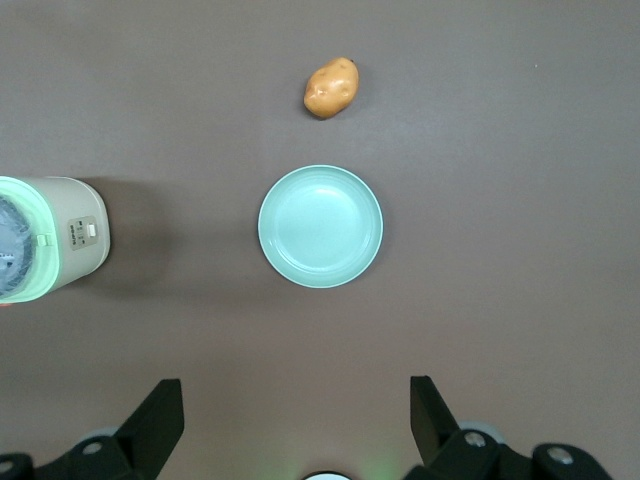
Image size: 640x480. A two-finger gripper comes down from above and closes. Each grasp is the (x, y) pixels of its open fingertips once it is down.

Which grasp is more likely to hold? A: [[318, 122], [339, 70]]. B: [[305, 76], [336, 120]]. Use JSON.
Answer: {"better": "B", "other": "finger_hits_object"}

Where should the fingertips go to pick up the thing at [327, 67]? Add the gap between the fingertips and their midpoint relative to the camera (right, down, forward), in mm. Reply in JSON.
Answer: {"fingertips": [[316, 65], [346, 115]], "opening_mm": 85, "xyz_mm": [11, -226, 579]}

